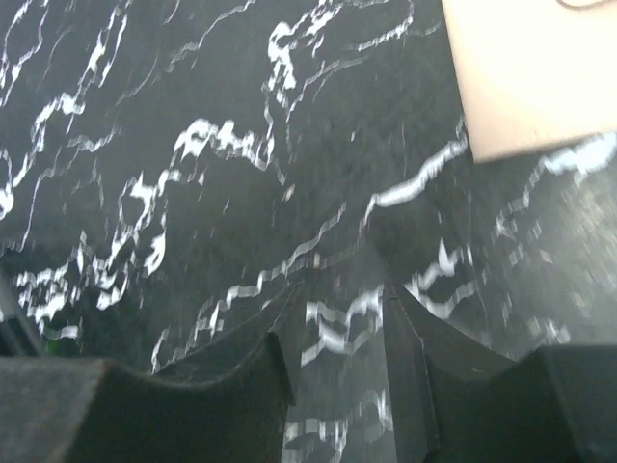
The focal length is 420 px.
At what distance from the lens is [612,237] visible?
0.498 ft

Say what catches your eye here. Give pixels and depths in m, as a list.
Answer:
- holder (576, 72): 0.147 m

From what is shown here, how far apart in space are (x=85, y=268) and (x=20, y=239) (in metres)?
0.070

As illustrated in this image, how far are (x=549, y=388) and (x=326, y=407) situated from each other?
204 mm

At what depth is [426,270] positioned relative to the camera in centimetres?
18.8

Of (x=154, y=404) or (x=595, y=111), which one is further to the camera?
(x=595, y=111)

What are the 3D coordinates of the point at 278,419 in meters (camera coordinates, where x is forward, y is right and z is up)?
(0.097, -0.007, -0.043)

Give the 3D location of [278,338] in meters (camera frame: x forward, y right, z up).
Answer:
(0.098, -0.007, -0.025)

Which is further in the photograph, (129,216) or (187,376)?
(129,216)

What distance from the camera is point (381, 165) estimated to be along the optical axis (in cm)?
19.3

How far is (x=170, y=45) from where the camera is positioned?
0.798ft

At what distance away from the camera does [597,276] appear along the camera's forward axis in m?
0.156

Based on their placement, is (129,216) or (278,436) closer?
(278,436)

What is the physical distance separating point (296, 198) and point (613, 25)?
0.149m

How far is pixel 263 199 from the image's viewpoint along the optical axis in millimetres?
225

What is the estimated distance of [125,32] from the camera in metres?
0.258

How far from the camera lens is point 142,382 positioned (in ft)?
0.136

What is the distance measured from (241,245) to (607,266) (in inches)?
6.87
